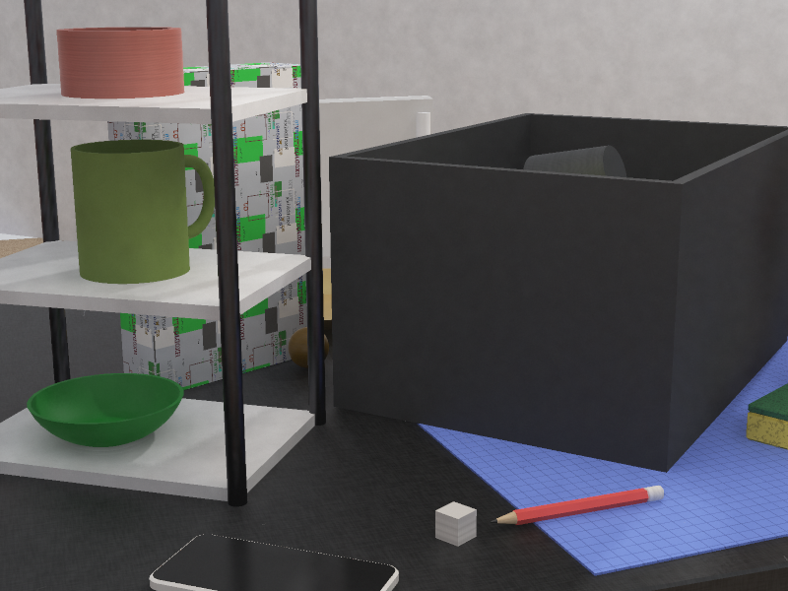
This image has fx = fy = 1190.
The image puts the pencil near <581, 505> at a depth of 827 mm.
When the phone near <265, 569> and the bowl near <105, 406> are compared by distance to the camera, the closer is the phone.
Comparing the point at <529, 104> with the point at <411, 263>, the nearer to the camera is the point at <411, 263>.
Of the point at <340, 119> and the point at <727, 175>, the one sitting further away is the point at <340, 119>.
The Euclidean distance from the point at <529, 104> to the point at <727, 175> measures 3184 mm.
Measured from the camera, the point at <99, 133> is 4933 mm away.
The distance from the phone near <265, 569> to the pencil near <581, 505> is 228 mm.
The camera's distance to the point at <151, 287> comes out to 878 mm.
